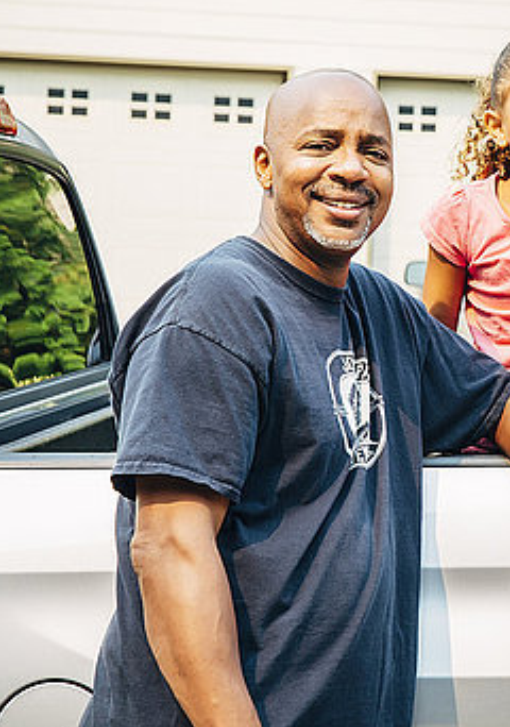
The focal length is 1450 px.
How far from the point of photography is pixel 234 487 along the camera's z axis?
1.79m

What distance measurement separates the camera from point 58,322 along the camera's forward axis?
146 inches

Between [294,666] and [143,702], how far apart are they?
0.20m

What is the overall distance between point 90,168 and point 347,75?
8587 millimetres

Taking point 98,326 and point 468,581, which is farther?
point 98,326

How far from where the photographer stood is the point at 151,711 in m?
1.85

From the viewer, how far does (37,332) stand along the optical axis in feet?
11.5

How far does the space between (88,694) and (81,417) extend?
1260 millimetres

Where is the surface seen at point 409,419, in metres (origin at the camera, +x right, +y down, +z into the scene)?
(0.22, 0.08, 2.08)

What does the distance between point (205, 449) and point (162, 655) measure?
0.25 m

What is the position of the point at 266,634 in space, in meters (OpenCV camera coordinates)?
(0.02, 0.35, 1.87)

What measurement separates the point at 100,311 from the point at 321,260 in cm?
202

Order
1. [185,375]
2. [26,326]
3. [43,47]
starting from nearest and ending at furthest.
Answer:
[185,375], [26,326], [43,47]

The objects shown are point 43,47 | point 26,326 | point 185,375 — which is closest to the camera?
point 185,375

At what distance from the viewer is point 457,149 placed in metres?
3.21

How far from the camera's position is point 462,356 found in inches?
89.1

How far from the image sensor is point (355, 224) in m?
2.00

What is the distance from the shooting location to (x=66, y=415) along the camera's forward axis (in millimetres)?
3177

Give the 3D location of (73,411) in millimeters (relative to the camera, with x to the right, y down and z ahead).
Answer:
(-402, 106, 3235)

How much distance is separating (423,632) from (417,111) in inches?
350

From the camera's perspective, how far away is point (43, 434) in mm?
2887

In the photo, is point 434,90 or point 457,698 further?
point 434,90
